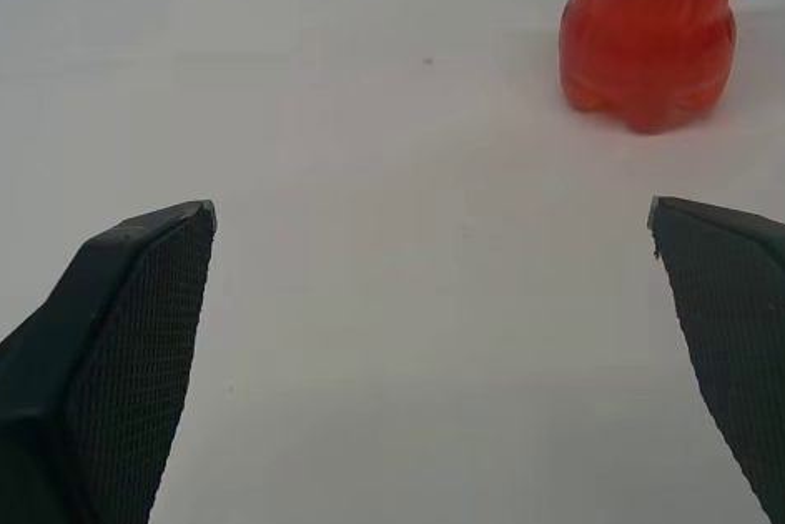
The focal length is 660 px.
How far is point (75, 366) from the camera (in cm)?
6.0
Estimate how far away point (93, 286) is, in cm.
6.9
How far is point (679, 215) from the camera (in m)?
0.094
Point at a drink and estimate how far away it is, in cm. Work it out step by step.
Pixel: (646, 30)
Edge pixels: (564, 18), (734, 23)
Size in pixels = √((734 - 564)² + (23 - 18)²) = 170 px
True size ≈ 5.5 cm
Distance = focal length × true size / size in pixels = 660 × 5.5 / 170 = 21.4 cm
